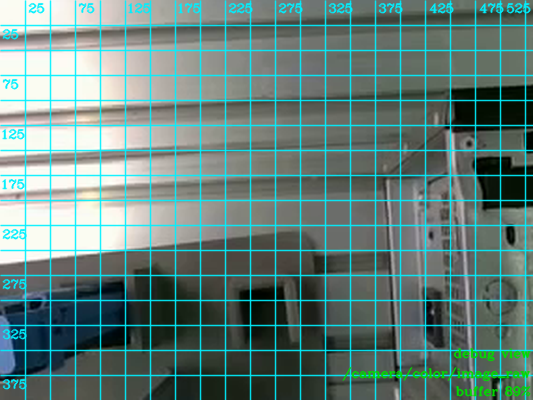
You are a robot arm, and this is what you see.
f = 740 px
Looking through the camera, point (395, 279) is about 35.6 centimetres away.
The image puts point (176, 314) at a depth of 36.4 centimetres.
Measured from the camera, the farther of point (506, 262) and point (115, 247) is point (115, 247).
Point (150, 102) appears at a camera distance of 37.8 centimetres.
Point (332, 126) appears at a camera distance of 37.2 centimetres.
